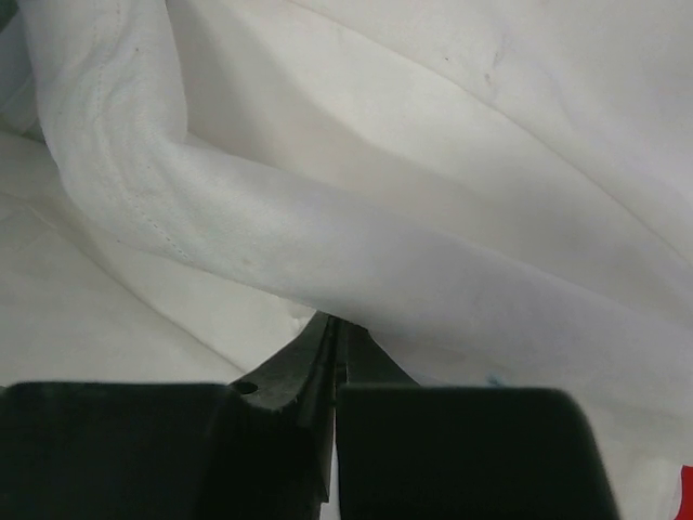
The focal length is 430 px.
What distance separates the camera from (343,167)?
0.461 ft

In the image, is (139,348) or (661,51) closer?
(661,51)

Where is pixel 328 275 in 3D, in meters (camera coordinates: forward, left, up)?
(0.116, 0.007, -0.005)

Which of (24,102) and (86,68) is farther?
(24,102)

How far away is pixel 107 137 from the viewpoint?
4.39 inches

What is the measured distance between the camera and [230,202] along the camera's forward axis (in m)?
0.109

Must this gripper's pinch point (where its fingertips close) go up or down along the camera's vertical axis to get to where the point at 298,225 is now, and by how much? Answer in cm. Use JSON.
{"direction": "up", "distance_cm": 2.7}

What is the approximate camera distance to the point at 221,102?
142mm

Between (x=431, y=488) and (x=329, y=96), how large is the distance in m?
0.126

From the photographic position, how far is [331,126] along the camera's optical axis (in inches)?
5.42

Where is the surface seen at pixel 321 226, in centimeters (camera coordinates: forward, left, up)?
(11.3, 0.9, 0.8)

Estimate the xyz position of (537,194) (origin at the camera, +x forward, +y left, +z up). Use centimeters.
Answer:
(13.3, -5.7, 2.0)

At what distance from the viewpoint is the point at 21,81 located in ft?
0.491

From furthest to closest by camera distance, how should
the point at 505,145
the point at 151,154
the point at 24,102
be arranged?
the point at 24,102 → the point at 505,145 → the point at 151,154

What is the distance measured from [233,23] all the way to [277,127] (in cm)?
3.5

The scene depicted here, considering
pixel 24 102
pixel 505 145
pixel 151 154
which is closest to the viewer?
pixel 151 154

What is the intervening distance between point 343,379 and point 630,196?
0.350 feet

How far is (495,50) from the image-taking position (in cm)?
12.5

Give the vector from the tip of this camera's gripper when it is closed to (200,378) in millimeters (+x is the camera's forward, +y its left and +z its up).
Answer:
(10, 52, -27)

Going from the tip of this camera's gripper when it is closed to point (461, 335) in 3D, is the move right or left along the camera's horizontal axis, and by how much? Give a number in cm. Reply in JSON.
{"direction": "right", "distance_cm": 3.7}

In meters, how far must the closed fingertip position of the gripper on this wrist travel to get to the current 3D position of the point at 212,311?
0.048

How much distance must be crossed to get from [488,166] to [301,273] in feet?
0.221

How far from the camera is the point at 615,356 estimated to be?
0.402ft

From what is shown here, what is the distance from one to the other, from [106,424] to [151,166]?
9.2 centimetres

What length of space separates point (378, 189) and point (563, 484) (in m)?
0.118

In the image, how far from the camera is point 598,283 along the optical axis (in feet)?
0.446

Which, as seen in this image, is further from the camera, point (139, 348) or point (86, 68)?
point (139, 348)
